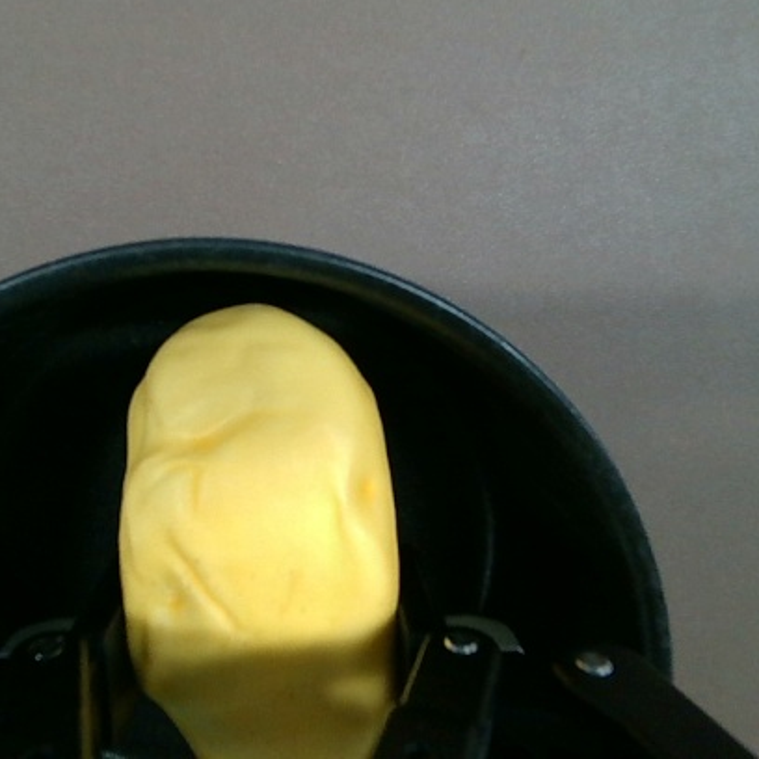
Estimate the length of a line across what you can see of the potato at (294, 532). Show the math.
Real span ≈ 4.7 cm
Endpoints: (119, 532), (397, 532)
Span in the image = 397 - 119 = 278 px
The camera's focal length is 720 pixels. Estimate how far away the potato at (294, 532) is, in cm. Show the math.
Distance from the camera = focal length · real span / span in the image = 720 · 4.7 / 278 = 12.2 cm
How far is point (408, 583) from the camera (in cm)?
13.6
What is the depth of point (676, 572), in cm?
21.7
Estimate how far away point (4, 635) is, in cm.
18.7
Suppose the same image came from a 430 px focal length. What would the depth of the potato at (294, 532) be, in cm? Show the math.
Distance from the camera = focal length · real span / span in the image = 430 · 4.7 / 278 = 7.3 cm
